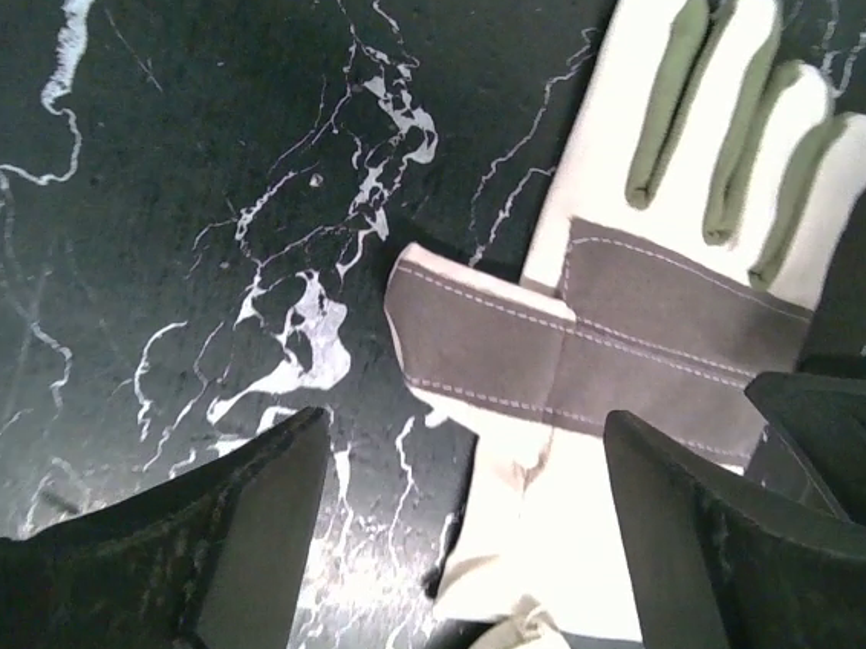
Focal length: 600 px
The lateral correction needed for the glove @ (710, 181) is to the right.
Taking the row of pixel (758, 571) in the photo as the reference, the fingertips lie above it.
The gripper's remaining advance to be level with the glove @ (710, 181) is 108 mm.
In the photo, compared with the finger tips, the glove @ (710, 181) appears higher.
